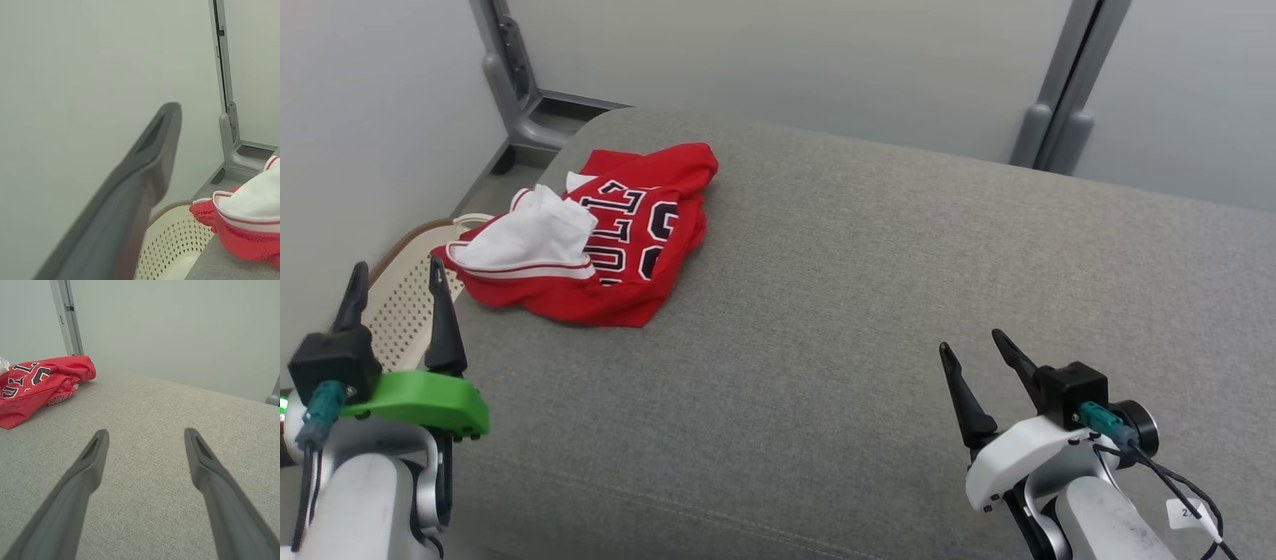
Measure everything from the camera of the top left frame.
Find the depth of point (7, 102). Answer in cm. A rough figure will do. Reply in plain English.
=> Point (7, 102) sits 51 cm from the camera.
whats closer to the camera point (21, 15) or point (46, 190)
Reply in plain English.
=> In the comparison between point (21, 15) and point (46, 190), the closer to the camera is point (21, 15).
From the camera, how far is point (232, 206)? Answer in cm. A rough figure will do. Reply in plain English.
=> The camera depth at point (232, 206) is 33 cm.
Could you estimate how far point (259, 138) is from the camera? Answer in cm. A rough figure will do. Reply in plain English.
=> The camera depth at point (259, 138) is 104 cm.
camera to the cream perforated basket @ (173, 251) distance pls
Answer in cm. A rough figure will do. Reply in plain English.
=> The photo places the cream perforated basket @ (173, 251) at a depth of 72 cm.
